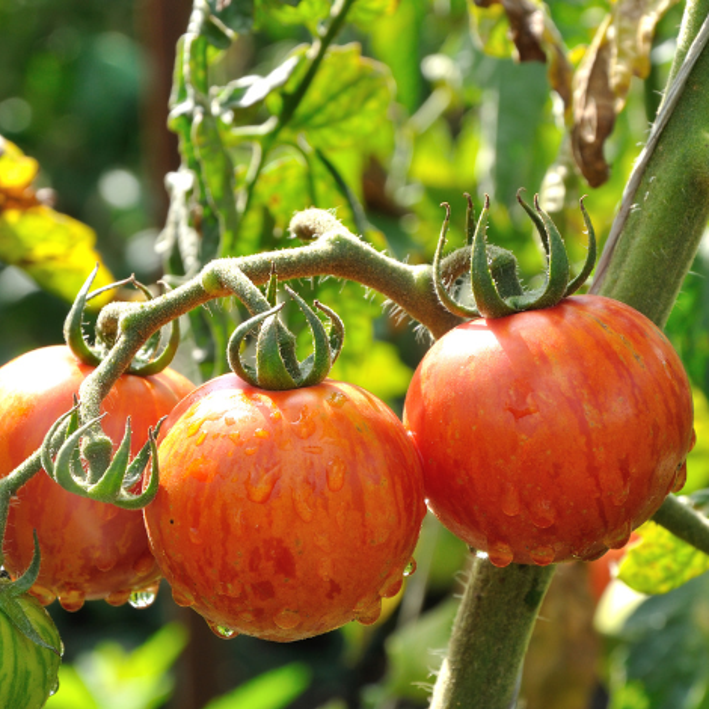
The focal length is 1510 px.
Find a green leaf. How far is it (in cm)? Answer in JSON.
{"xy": [344, 104], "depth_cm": 36.6}
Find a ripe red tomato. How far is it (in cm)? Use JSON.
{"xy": [549, 429], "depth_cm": 24.6}
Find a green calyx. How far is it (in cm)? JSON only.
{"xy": [506, 269], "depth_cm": 26.5}
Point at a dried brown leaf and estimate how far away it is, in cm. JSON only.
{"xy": [561, 661], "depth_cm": 45.4}
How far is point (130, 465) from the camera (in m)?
0.243
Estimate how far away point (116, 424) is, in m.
0.267
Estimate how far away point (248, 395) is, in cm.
25.2
